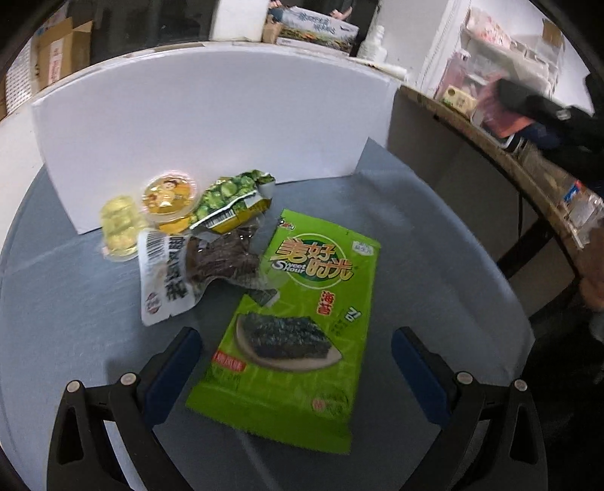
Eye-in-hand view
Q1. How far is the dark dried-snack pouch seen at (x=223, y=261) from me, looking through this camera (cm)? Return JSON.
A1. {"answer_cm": 13}

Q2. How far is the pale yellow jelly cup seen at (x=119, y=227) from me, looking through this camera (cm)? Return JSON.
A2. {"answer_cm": 12}

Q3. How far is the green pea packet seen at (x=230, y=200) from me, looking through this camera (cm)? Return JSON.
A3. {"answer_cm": 14}

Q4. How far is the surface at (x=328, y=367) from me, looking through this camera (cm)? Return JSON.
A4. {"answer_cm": 11}

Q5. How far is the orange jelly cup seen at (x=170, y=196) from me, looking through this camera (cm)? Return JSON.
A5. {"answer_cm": 13}

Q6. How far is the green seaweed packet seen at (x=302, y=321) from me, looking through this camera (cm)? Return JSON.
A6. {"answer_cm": 12}

